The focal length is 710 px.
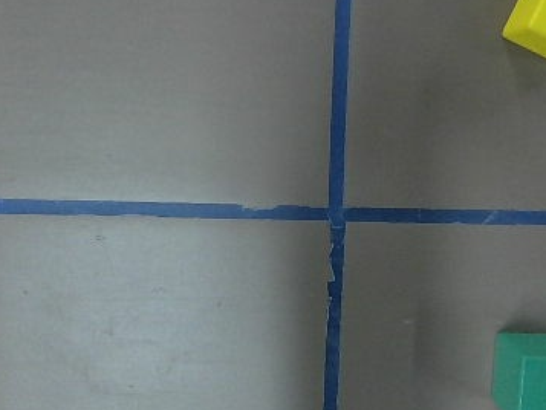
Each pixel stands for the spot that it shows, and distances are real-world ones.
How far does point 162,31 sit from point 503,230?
263mm

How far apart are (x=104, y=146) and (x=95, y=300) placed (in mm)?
106

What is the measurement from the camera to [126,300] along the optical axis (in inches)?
19.01

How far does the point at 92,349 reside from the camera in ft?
1.598

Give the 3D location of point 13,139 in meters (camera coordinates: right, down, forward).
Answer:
(-0.171, -0.043, 0.465)

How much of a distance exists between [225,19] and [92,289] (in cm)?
20.2

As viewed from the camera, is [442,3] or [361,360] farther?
[361,360]

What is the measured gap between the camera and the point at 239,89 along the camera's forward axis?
1.525 ft

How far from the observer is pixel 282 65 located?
0.463 meters

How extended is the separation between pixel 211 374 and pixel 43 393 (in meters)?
0.117

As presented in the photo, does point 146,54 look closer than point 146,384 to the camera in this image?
Yes

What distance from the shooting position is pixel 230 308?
48.6 cm

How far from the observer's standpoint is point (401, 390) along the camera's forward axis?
49.7 cm

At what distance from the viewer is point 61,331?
48.5 centimetres

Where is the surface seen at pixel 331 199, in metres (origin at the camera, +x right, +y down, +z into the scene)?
(0.039, -0.004, 0.477)

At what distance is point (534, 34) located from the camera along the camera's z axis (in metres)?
0.425

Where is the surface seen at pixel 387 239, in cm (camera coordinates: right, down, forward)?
(7.8, 2.3, 48.2)

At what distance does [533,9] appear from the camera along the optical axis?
1.383 ft

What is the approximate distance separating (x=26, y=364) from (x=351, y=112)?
0.920ft

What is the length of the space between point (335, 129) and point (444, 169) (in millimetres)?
78
